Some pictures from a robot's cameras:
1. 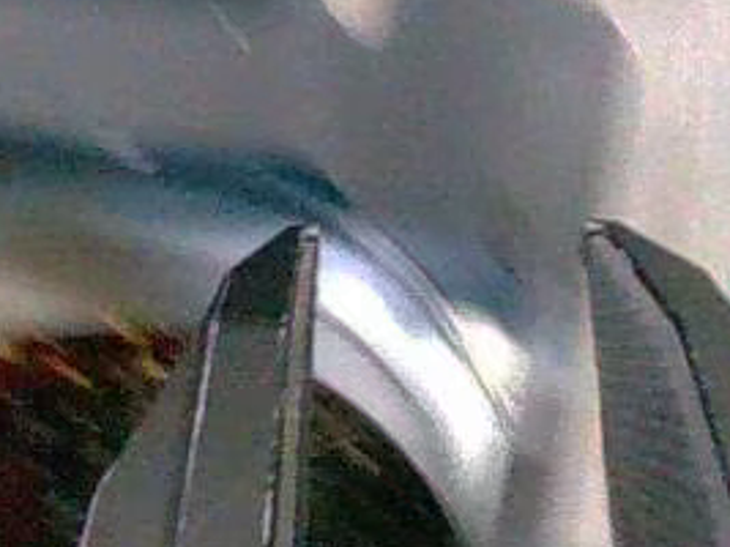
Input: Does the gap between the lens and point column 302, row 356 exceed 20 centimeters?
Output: No.
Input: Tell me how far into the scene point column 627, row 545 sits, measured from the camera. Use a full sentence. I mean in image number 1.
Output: As far as I can tell, point column 627, row 545 is 9.3 centimeters from the camera.
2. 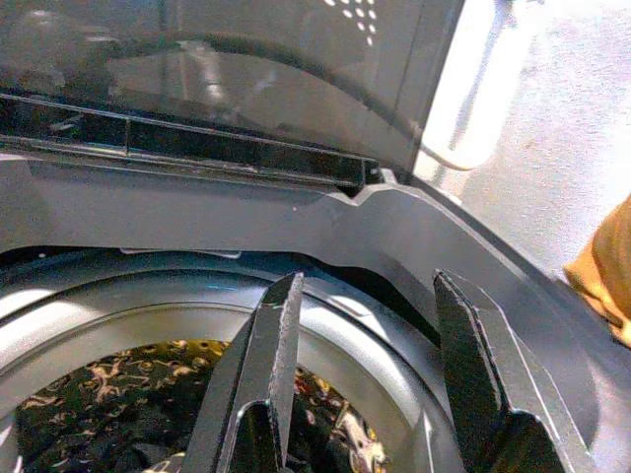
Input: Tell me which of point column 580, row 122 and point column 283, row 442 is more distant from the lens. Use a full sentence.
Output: Of point column 580, row 122 and point column 283, row 442, the more remote from the camera is point column 580, row 122.
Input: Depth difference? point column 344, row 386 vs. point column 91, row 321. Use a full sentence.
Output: Point column 344, row 386 is farther from the camera than point column 91, row 321 by 9.9 centimeters.
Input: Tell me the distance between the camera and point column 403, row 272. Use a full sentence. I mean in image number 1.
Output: Relative to the camera, point column 403, row 272 sits at a depth of 34.1 centimeters.
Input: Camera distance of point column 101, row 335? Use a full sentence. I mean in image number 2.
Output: The camera sees point column 101, row 335 at a depth of 33.6 centimeters.
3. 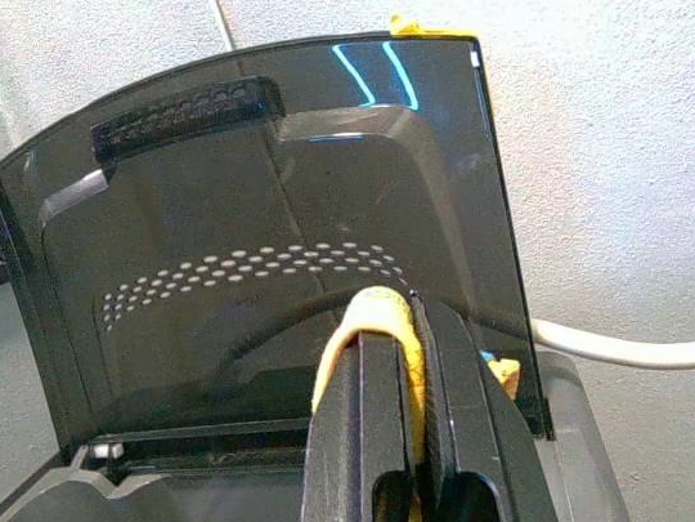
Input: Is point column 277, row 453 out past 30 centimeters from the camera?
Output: Yes.
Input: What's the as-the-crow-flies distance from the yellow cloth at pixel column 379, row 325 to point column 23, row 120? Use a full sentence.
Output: The 3D distance between the yellow cloth at pixel column 379, row 325 and point column 23, row 120 comes to 68.2 centimeters.
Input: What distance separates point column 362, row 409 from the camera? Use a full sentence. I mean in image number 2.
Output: The image puts point column 362, row 409 at a depth of 41.5 centimeters.
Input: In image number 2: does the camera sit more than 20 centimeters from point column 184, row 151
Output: Yes.
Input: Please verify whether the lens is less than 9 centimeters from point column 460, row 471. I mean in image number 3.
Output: Yes.
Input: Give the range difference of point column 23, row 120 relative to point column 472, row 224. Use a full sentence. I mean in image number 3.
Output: The additional distance from the camera to point column 23, row 120, beyond point column 472, row 224, is 26.9 centimeters.
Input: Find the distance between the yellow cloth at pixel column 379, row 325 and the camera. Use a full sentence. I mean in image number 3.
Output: The z-distance from the camera to the yellow cloth at pixel column 379, row 325 is 8.6 centimeters.
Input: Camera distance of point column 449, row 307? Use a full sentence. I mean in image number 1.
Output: Point column 449, row 307 appears at a camera distance of 34.2 centimeters.
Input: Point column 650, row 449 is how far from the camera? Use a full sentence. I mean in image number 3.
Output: Along the camera's viewing axis, point column 650, row 449 is 54.5 centimeters out.
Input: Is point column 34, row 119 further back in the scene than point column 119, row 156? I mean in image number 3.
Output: Yes.
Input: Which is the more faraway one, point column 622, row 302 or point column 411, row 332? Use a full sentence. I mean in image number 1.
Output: Comparing point column 411, row 332 and point column 622, row 302, the more distant object is point column 411, row 332.
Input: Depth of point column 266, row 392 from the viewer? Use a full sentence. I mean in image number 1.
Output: The camera is separated from point column 266, row 392 by 8.5 centimeters.
